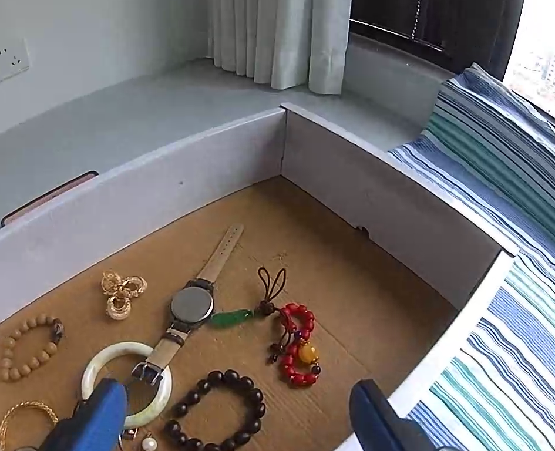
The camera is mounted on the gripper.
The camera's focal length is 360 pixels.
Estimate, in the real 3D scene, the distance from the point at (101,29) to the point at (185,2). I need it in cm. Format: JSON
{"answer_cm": 21.9}

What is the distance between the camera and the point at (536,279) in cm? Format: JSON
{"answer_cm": 38.1}

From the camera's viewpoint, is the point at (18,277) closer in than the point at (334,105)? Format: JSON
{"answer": true}

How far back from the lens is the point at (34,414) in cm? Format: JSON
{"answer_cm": 23.1}

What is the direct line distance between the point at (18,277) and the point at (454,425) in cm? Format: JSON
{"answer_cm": 43.5}

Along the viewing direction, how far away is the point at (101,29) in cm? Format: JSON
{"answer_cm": 66.8}

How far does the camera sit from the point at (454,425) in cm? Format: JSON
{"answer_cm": 25.9}

